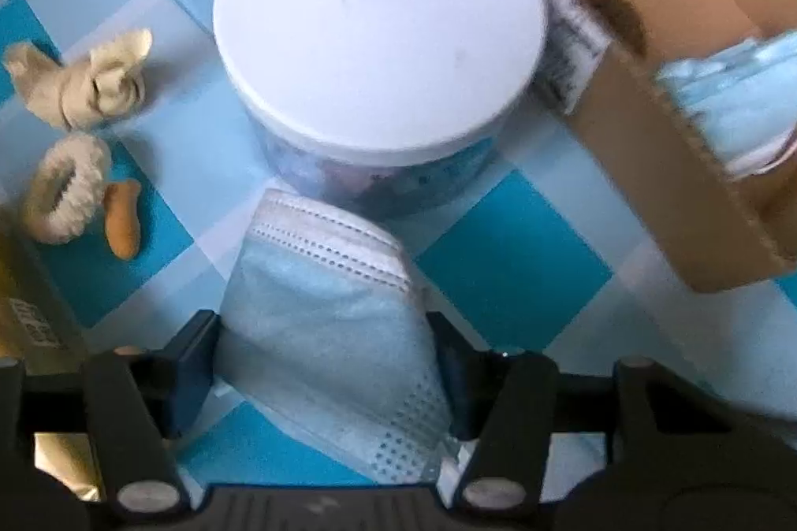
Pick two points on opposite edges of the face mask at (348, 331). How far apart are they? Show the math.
True span ≈ 5.2 cm
Opposite edges: (307, 445), (386, 232)
Apparent span = √((386 - 307)² + (445 - 232)²) = 227 px
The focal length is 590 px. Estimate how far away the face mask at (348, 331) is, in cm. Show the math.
Distance = focal length × true span / apparent span = 590 × 5.2 / 227 = 13.5 cm
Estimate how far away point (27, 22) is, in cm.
24.7
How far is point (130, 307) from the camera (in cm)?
20.2
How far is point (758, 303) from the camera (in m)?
0.18
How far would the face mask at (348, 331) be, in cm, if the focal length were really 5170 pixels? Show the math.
Distance = focal length × true span / apparent span = 5170 × 5.2 / 227 = 118.4 cm
